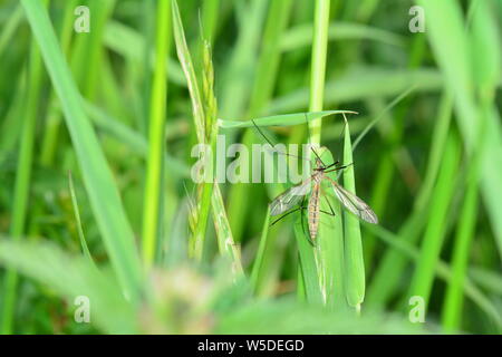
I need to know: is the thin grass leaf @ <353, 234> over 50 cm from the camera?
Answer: No.
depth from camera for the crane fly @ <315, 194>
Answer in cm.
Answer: Its depth is about 34.1 cm.
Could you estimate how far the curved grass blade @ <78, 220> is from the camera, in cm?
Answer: Its depth is about 31.8 cm.
